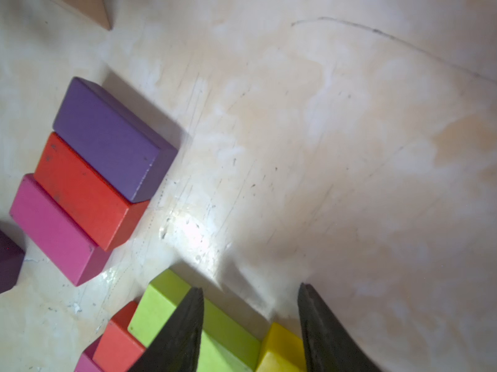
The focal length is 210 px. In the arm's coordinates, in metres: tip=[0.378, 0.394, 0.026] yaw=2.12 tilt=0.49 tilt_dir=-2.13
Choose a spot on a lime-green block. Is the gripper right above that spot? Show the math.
Lime-green block: pixel (229, 350)
Spot straight below the gripper: (258, 280)
Error right in the image ~ -0.011 m
Error up in the image ~ -0.027 m
Image right, in the arm's axes = (cos(yaw), sin(yaw)) = (cos(2.12), sin(2.12)) = (-0.522, 0.853)
Image up, in the arm's axes = (-sin(yaw), cos(yaw)) = (-0.853, -0.522)
Move = error right * image right + error up * image up = -0.011 * (-0.522, 0.853) + (-0.027) * (-0.853, -0.522) = (0.029, 0.005) m
Goal = tip + move = (0.378, 0.394) + (0.029, 0.005) = (0.407, 0.399) m
Length of the move = sqrt(0.029**2 + 0.005**2) = 0.029 m
Lined up (within 0.02 m)? 0.029 >= 0.02, so no
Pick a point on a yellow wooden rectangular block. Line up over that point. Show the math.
Yellow wooden rectangular block: pixel (281, 353)
Spot straight below the gripper: (258, 280)
Error right in the image ~ 0.015 m
Error up in the image ~ -0.024 m
Image right, in the arm's axes = (cos(yaw), sin(yaw)) = (cos(2.12), sin(2.12)) = (-0.522, 0.853)
Image up, in the arm's axes = (-sin(yaw), cos(yaw)) = (-0.853, -0.522)
Move = error right * image right + error up * image up = 0.015 * (-0.522, 0.853) + (-0.024) * (-0.853, -0.522) = (0.013, 0.025) m
Goal = tip + move = (0.378, 0.394) + (0.013, 0.025) = (0.391, 0.419) m
Length of the move = sqrt(0.013**2 + 0.025**2) = 0.028 m
Lined up before the move (within 0.02 m)? 0.028 >= 0.02, so no
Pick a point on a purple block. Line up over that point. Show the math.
Purple block: pixel (128, 152)
Spot straight below the gripper: (258, 280)
Error right in the image ~ -0.063 m
Error up in the image ~ 0.062 m
Image right, in the arm's axes = (cos(yaw), sin(yaw)) = (cos(2.12), sin(2.12)) = (-0.522, 0.853)
Image up, in the arm's axes = (-sin(yaw), cos(yaw)) = (-0.853, -0.522)
Move = error right * image right + error up * image up = -0.063 * (-0.522, 0.853) + 0.062 * (-0.853, -0.522) = (-0.020, -0.086) m
Goal = tip + move = (0.378, 0.394) + (-0.020, -0.086) = (0.358, 0.308) m
Length of the move = sqrt((-0.020)**2 + (-0.086)**2) = 0.088 m
Lined up before the move (within 0.02 m)? 0.088 >= 0.02, so no
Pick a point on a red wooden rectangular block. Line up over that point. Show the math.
Red wooden rectangular block: pixel (107, 216)
Spot straight below the gripper: (258, 280)
Error right in the image ~ -0.074 m
Error up in the image ~ 0.032 m
Image right, in the arm's axes = (cos(yaw), sin(yaw)) = (cos(2.12), sin(2.12)) = (-0.522, 0.853)
Image up, in the arm's axes = (-sin(yaw), cos(yaw)) = (-0.853, -0.522)
Move = error right * image right + error up * image up = -0.074 * (-0.522, 0.853) + 0.032 * (-0.853, -0.522) = (0.011, -0.080) m
Goal = tip + move = (0.378, 0.394) + (0.011, -0.080) = (0.389, 0.314) m
Length of the move = sqrt(0.011**2 + (-0.080)**2) = 0.081 m
Lined up before the move (within 0.02 m)? 0.081 >= 0.02, so no
